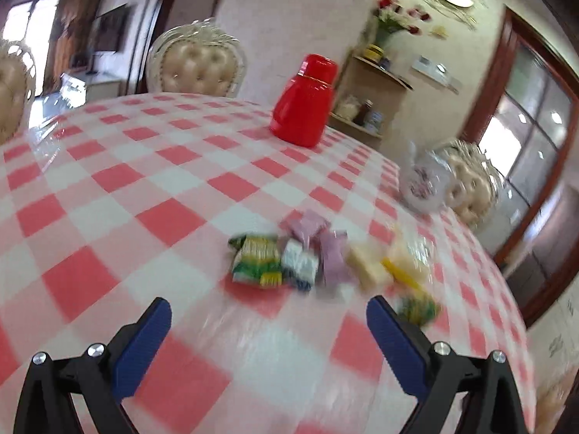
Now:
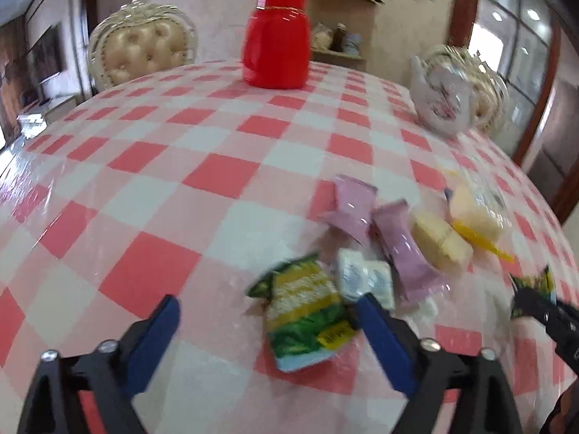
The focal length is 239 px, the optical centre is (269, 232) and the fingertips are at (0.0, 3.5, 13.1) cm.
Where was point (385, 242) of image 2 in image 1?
[321, 249]
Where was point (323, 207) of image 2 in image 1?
[290, 222]
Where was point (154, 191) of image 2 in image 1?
[186, 180]
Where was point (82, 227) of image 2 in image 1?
[130, 180]
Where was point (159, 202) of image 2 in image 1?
[188, 187]
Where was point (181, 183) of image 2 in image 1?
[206, 182]
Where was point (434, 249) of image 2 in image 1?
[358, 266]
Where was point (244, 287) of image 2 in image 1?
[227, 244]
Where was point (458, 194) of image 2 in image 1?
[395, 244]
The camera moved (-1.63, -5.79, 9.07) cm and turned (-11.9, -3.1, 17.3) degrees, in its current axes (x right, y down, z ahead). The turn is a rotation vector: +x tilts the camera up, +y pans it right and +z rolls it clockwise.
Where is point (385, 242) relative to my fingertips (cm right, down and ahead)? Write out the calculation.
Match in image 1: (321, 249)
Lens distortion: small
With the camera's turn undone = (321, 249) rotated by (11.9, 3.1, -17.3) degrees = (331, 181)
Shift in y = 181 - 242 = -61 px
Pixels from centre = 181 - 232 = -51 px
Depth = (focal length × move down - pixels from centre × move ahead) / shift = (239 × (-5.79) - (-51) × 9.07) / (-61) = (-1383.81 - (-462.57)) / (-61) = -921.24 / (-61) = 15.1 cm
Right of the camera ≈ 8.1 cm
Down from the camera ≈ 0.7 cm
From the fingertips = (right, down, depth) - fingertips = (8.1, 0.7, 15.1) - (0.0, 3.5, 13.1) = (8.1, -2.8, 2.0) cm
Is that point where the fingertips would close? no
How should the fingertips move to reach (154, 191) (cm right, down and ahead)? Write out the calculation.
Match in image 1: (186, 180)
Lens distortion: large, but it has little effect on this depth
With the camera's turn undone = (186, 180) rotated by (11.9, 3.1, -17.3) degrees = (176, 154)
Shift in y = 154 - 191 = -37 px
Pixels from centre = 154 - 232 = -78 px
Depth = (focal length × move down - pixels from centre × move ahead) / shift = (239 × (-5.79) - (-78) × 9.07) / (-37) = (-1383.81 - (-707.46)) / (-37) = -676.35 / (-37) = 18.3 cm
Right of the camera ≈ -9.8 cm
Down from the camera ≈ -3.4 cm
From the fingertips = (right, down, depth) - fingertips = (-9.8, -3.4, 18.3) - (0.0, 3.5, 13.1) = (-9.8, -6.9, 5.2) cm
Is that point where the fingertips would close? no
